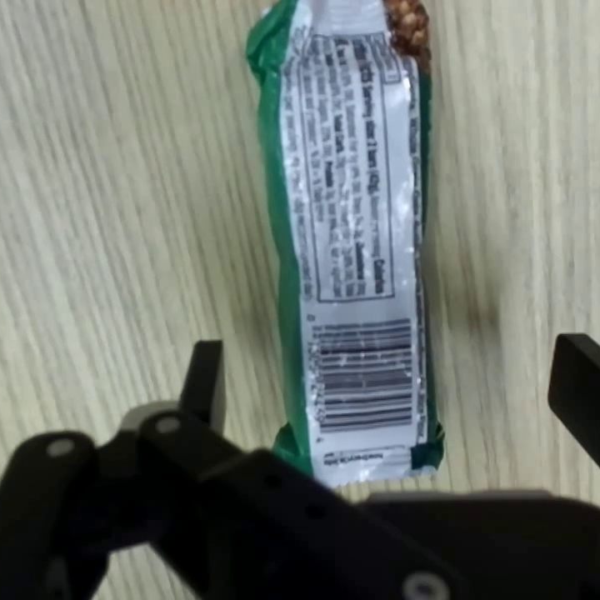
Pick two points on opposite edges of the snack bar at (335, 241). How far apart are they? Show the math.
Real span ≈ 3.7 cm
Edge pixels: (275, 244), (423, 239)
Span in the image = √((423 - 275)² + (244 - 239)²) = 148 px
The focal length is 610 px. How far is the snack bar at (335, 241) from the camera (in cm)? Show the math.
Distance = focal length · real span / span in the image = 610 · 3.7 / 148 = 15.2 cm
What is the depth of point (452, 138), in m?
0.17
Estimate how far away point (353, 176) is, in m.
0.14
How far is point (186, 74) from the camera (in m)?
0.16
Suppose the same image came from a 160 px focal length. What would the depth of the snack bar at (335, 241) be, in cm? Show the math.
Distance = focal length · real span / span in the image = 160 · 3.7 / 148 = 4.0 cm
